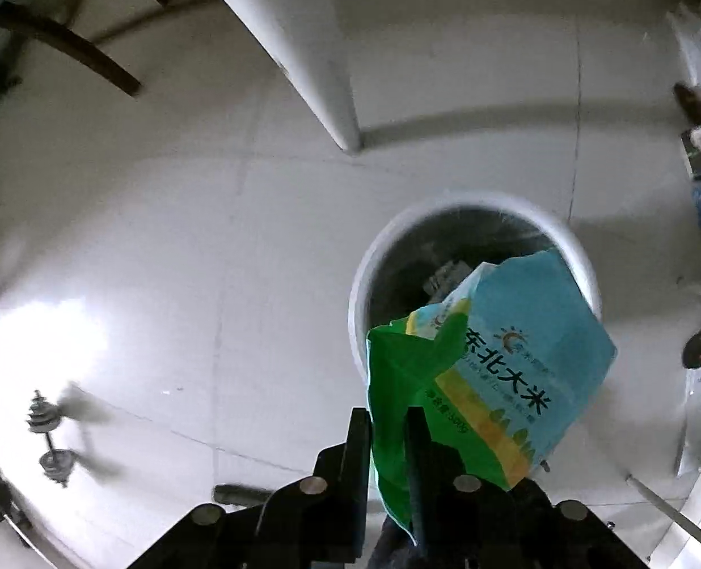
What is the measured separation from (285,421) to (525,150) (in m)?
0.66

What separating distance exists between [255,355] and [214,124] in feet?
1.47

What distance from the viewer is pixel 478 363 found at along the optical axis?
0.414 ft

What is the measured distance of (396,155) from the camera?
21.61 inches

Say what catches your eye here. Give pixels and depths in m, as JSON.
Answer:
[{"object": "bin", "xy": [373, 275], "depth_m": 0.309}]

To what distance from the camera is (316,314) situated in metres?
0.58

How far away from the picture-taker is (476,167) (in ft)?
1.75

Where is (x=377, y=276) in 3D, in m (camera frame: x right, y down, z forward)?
(0.024, -0.008, 0.316)

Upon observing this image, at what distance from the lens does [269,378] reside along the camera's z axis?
0.60 m

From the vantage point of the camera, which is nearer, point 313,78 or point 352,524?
point 352,524

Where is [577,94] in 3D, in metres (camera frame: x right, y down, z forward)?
(0.417, -0.385, 0.492)

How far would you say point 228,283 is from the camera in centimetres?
60.2

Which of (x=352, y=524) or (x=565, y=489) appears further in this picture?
(x=565, y=489)

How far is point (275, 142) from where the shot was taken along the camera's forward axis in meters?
0.57

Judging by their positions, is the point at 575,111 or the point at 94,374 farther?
the point at 94,374

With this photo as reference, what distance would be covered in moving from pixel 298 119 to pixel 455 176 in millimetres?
289

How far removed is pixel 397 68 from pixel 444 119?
134 millimetres

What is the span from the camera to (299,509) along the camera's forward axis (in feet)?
0.21
